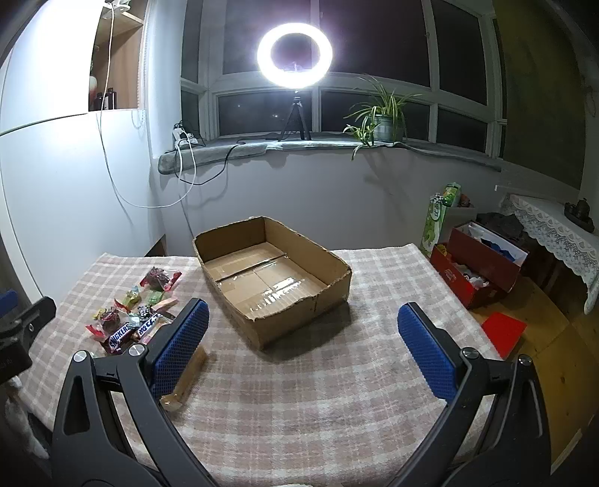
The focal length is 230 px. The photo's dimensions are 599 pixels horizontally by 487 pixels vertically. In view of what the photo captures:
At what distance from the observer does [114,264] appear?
0.421m

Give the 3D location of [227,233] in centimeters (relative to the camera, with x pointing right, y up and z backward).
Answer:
(-15.1, 0.7, -45.7)

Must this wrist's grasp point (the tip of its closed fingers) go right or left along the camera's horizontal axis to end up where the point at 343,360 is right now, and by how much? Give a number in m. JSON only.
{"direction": "right", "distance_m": 0.051}

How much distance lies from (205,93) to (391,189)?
1288 mm

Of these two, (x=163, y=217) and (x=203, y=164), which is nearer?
(x=203, y=164)

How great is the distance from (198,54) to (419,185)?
1.534 meters

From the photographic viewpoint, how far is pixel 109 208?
50.7 centimetres

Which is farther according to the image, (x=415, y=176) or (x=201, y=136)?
(x=201, y=136)

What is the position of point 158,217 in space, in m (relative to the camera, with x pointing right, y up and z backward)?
(-0.575, 0.078, -0.808)

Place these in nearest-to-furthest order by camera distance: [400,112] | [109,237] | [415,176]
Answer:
[109,237], [400,112], [415,176]

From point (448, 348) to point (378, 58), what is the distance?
1762mm

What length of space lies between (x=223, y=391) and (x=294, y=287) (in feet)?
0.674

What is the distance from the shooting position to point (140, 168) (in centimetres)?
65.9

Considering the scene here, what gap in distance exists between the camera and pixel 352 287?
0.378m

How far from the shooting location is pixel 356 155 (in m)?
0.763

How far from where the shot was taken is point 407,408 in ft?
0.587

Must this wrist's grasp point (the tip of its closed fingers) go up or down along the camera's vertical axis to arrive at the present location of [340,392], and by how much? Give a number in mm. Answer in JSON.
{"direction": "down", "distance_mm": 136}

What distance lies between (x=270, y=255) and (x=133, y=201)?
1.842ft

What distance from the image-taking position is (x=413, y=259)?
442 mm

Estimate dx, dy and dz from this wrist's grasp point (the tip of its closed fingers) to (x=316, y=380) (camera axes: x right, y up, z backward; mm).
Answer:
(16, -127, -98)

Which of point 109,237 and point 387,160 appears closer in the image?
point 109,237

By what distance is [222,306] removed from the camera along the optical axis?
339mm

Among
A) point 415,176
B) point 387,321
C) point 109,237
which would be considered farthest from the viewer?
point 415,176

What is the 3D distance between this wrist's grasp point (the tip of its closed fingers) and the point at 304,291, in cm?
24.2

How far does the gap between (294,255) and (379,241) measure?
0.590 metres

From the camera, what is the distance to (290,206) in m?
0.836

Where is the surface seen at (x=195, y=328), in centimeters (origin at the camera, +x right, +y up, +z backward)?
(-4.8, -4.2, -9.2)
